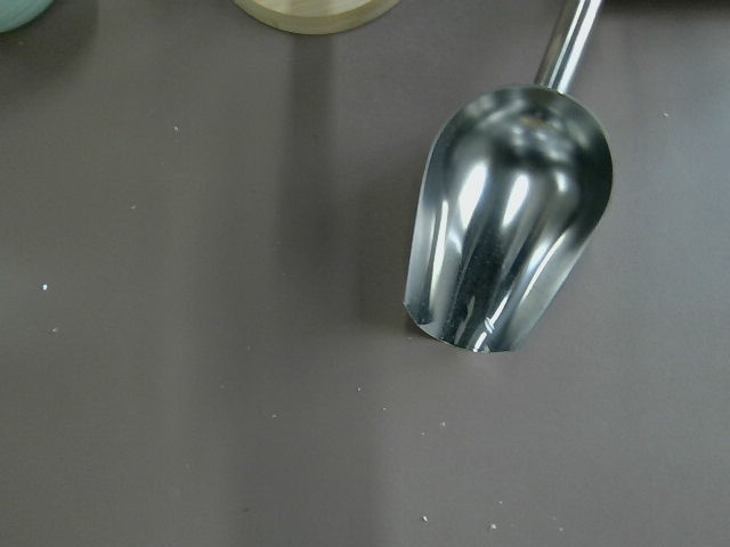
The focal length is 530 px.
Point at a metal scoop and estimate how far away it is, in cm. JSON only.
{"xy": [516, 188], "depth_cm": 29.5}
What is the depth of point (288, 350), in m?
0.323
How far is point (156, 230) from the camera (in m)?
0.334
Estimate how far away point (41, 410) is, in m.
0.332
